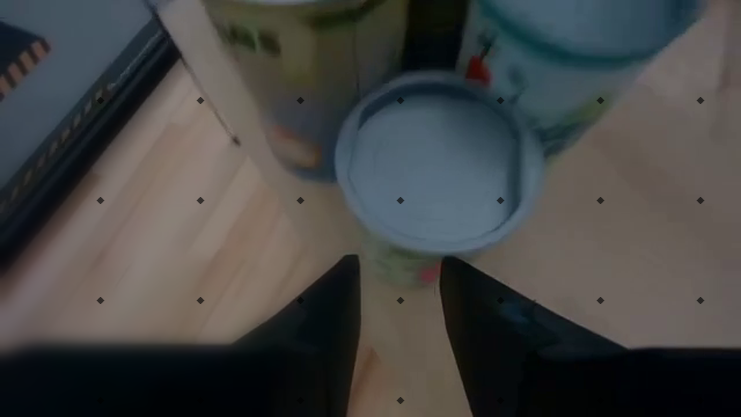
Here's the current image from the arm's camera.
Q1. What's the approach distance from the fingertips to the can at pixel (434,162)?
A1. 22mm

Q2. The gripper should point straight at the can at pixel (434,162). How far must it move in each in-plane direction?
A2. 10mm right / 29mm up

